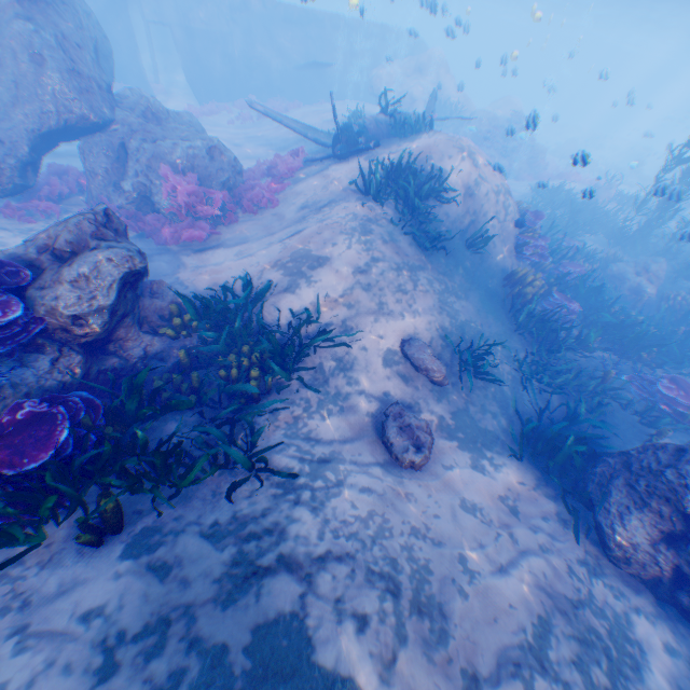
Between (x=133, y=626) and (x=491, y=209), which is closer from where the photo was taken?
(x=133, y=626)

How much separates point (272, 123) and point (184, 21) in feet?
33.0

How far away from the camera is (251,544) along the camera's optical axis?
4035mm

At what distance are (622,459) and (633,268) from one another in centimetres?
1147

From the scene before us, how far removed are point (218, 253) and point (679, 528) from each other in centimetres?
1114

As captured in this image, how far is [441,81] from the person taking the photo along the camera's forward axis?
27.9 meters

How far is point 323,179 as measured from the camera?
448 inches

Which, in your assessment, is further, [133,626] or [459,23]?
[459,23]

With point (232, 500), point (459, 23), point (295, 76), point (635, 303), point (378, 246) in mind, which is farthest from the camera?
point (295, 76)

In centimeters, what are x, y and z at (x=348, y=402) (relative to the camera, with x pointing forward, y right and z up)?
(692, 8, -116)

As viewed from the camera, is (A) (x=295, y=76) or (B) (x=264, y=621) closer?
(B) (x=264, y=621)

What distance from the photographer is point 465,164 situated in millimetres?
10953

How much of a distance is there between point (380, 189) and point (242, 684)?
10532mm

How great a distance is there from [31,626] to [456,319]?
8.82 meters

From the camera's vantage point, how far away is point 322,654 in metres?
3.12

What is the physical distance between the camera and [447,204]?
1019cm

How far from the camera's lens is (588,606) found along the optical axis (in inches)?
189

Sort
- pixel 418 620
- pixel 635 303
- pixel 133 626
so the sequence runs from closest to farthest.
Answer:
pixel 133 626 < pixel 418 620 < pixel 635 303

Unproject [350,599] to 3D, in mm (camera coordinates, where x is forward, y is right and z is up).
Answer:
(3664, 63, -2708)

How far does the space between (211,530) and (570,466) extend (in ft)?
22.0

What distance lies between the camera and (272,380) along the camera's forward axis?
6602 millimetres

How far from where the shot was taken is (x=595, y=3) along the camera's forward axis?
37.3 m

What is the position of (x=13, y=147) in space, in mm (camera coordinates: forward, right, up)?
(9336, -8971, 5354)
